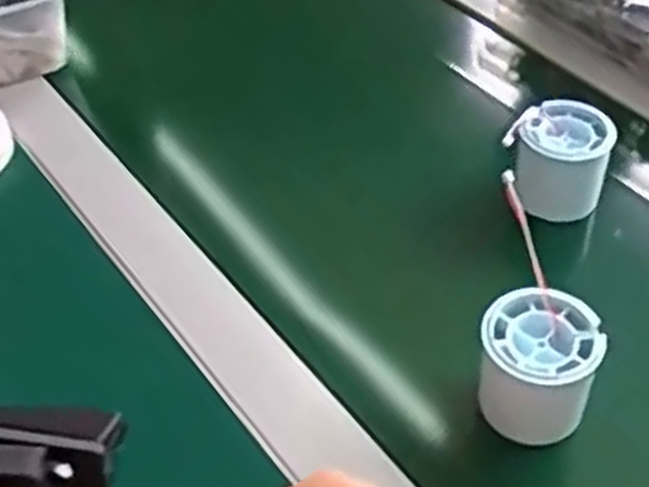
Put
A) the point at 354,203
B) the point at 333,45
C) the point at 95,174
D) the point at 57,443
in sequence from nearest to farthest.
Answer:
the point at 57,443 < the point at 95,174 < the point at 333,45 < the point at 354,203

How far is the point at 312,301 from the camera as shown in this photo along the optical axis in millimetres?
1809

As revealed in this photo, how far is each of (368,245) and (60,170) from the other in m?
1.09

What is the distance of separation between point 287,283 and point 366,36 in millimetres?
559

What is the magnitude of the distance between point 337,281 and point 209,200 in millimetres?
291

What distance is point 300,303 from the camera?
183.1cm

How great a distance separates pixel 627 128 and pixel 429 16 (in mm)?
884

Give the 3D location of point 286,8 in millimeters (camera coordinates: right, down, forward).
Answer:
(-59, -361, 1409)

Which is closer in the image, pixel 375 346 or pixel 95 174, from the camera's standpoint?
pixel 95 174

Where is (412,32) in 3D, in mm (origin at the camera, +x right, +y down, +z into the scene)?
(145, -348, 1502)

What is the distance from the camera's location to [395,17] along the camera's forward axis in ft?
4.76

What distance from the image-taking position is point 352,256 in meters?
1.76

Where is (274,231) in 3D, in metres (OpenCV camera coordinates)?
(-0.090, -0.022, 1.714)

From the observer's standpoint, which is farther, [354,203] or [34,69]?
[354,203]

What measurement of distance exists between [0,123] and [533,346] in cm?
35.2

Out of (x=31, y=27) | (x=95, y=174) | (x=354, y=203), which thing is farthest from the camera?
(x=354, y=203)

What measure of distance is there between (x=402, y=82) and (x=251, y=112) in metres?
0.26

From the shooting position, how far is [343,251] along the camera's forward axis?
5.782ft

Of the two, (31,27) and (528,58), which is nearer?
(31,27)

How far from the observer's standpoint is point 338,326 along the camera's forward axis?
180.7 centimetres

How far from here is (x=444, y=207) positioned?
1.73 m

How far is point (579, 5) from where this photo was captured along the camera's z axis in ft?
2.12

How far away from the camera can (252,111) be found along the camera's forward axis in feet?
4.97
